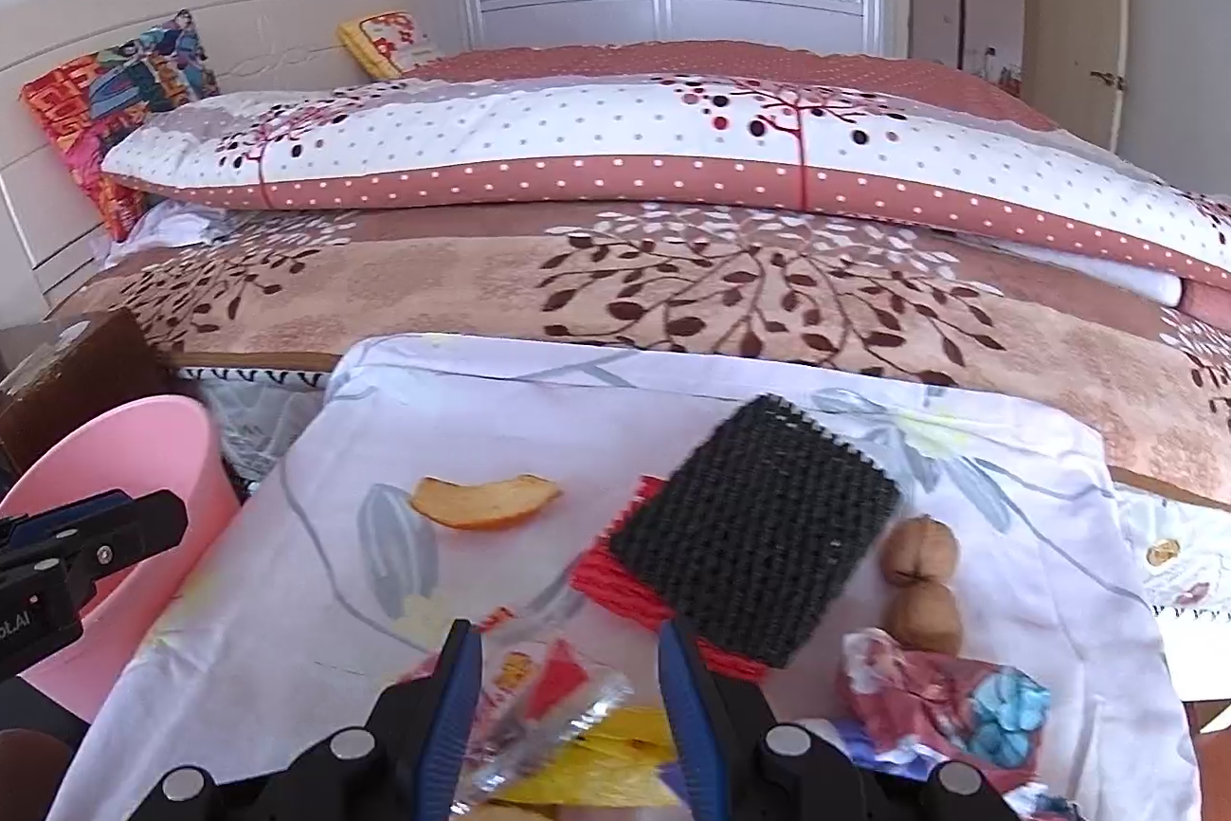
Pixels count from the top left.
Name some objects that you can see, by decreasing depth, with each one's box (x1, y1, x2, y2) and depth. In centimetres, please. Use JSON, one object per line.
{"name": "colorful pillow", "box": [337, 11, 442, 80], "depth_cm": 122.2}
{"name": "red mesh cloth", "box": [407, 41, 1058, 131], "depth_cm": 93.5}
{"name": "dried orange peel", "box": [410, 474, 561, 531], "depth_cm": 26.6}
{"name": "red mesh cloth", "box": [570, 476, 768, 683], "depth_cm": 22.3}
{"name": "black mesh cloth", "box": [610, 396, 900, 668], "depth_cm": 20.4}
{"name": "yellow wrapper", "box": [497, 706, 679, 807], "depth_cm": 16.8}
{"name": "crumpled plastic wrapper", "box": [453, 638, 633, 813], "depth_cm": 14.8}
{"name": "crumpled plastic wrapper", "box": [799, 718, 950, 781], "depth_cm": 14.1}
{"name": "crumpled plastic wrapper", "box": [838, 628, 1050, 793], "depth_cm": 13.9}

